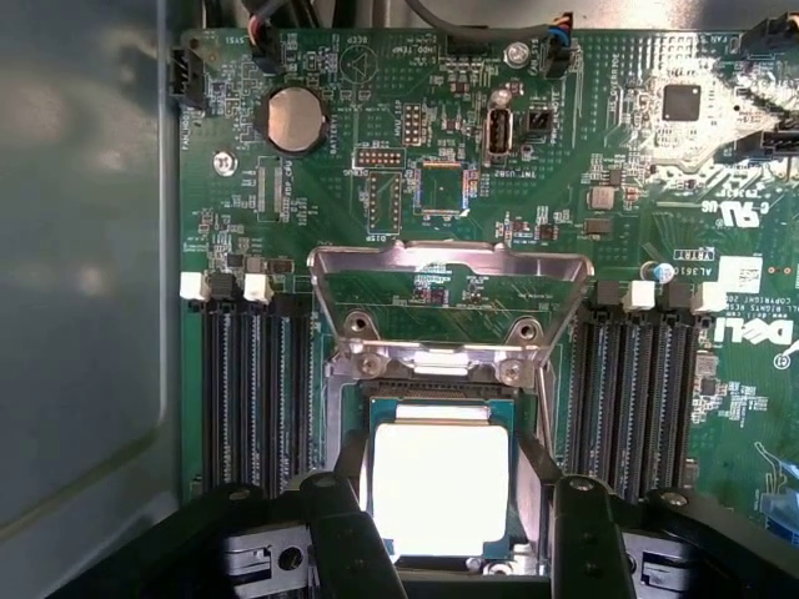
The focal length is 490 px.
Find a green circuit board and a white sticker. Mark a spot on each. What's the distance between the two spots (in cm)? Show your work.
Green circuit board: at (637, 177), depth ~ 15.5 cm
White sticker: at (739, 271), depth ~ 15.5 cm
Offset across the image ~ 4.4 cm
Depth offset = 15.5 - 15.5 = 0.0 cm
Distance = sqrt(offset across the image**2 + depth offset**2) = sqrt(4.4**2 + 0.0**2) = 4.4 cm
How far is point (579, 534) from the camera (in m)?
0.08
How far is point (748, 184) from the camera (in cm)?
15.2
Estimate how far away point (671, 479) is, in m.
0.16
